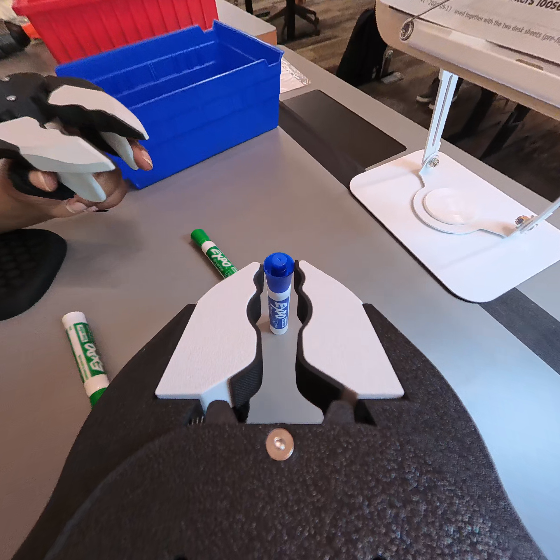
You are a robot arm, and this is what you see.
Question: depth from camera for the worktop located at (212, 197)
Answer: That's 34.5 centimeters.

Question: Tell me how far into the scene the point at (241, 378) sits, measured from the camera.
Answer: Approximately 6.8 centimeters.

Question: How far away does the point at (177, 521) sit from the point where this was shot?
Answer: 4.0 centimeters.

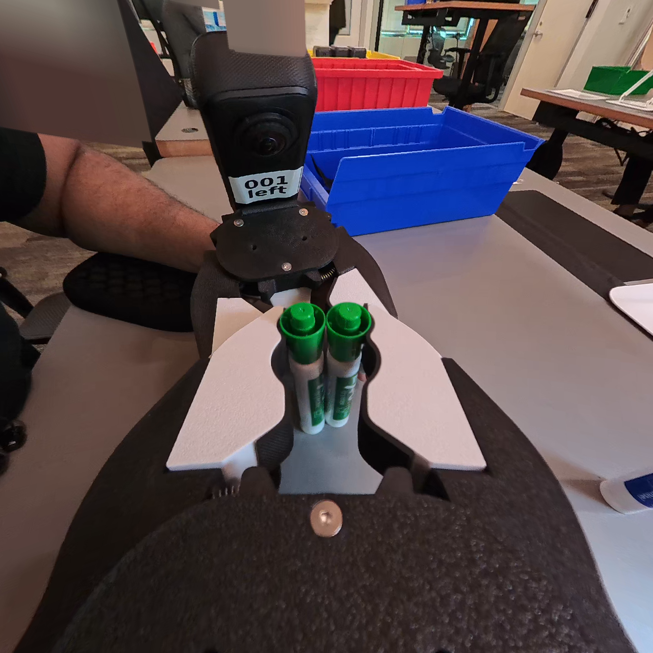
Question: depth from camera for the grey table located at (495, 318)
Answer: That's 27.9 centimeters.

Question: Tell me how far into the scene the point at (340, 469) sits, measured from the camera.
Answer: Approximately 18.1 centimeters.

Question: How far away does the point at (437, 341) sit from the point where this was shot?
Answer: 25.7 centimeters.

